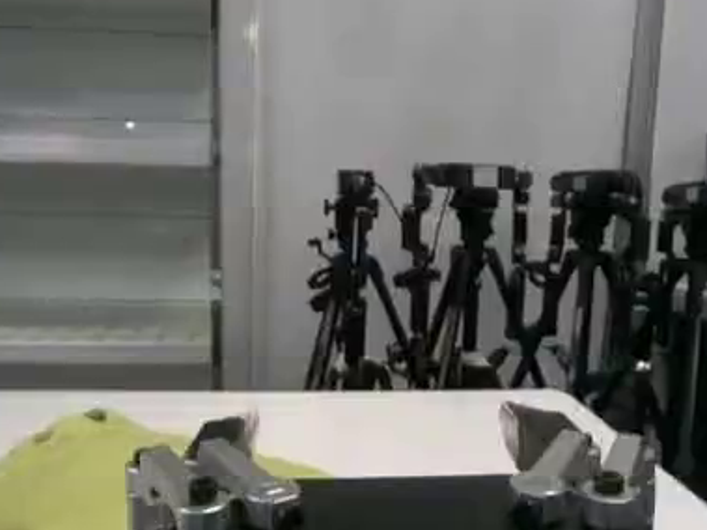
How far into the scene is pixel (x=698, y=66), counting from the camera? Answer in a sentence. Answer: The depth of pixel (x=698, y=66) is 178 centimeters.
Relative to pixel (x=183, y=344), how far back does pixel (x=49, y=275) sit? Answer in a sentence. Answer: Compared with pixel (x=183, y=344), pixel (x=49, y=275) is farther from the lens by 36 centimeters.
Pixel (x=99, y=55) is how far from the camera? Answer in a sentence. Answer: In this image, the depth of pixel (x=99, y=55) is roughly 150 centimeters.
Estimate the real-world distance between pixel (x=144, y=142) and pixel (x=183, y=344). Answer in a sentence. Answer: Pixel (x=144, y=142) and pixel (x=183, y=344) are 37 centimeters apart.
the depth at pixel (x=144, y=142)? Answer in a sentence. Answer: The camera is separated from pixel (x=144, y=142) by 114 centimeters.
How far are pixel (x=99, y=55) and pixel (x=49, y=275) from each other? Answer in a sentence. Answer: The direct distance between pixel (x=99, y=55) and pixel (x=49, y=275) works out to 54 centimeters.
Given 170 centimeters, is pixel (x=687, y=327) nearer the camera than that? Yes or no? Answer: Yes
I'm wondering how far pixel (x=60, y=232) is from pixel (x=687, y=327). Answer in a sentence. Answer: The straight-line distance between pixel (x=687, y=327) and pixel (x=60, y=232) is 146 centimeters.
